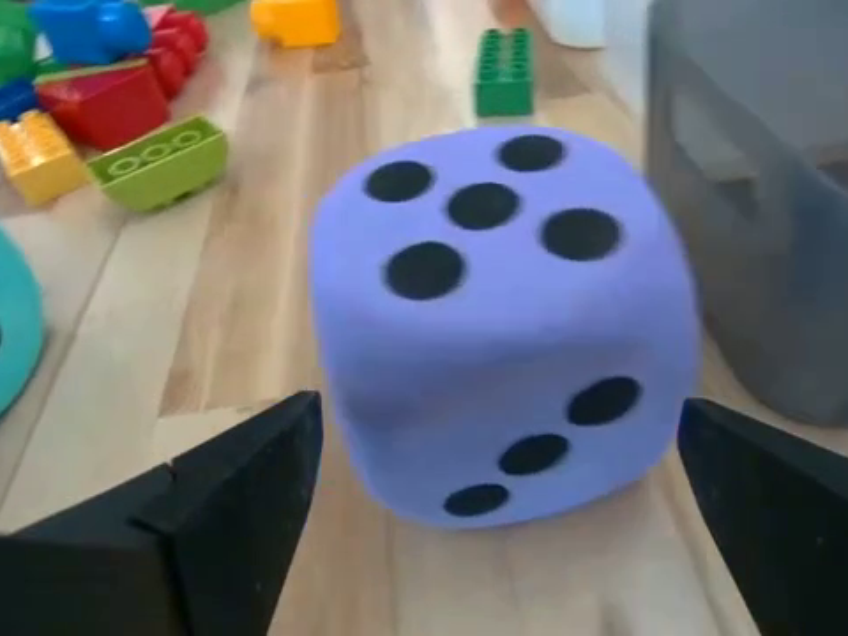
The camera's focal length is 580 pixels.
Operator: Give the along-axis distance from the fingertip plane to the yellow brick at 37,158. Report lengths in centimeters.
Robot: Around 20.9 cm forward.
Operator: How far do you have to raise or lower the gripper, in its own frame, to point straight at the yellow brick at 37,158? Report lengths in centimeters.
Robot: It's 3.0 cm up.
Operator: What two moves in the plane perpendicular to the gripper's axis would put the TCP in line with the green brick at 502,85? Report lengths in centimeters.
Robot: Move 1.7 cm right and 6.5 cm up.
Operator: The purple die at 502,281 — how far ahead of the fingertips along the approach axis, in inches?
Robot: About 0.4 in, forward only.
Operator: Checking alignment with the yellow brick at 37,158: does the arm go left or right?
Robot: Hmm, left.
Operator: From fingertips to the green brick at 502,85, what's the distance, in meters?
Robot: 0.239 m away.
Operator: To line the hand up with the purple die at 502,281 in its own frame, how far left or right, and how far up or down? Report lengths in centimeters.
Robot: The gripper should go 0.1 cm left and 2.4 cm up.
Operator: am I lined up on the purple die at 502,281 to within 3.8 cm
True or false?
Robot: true
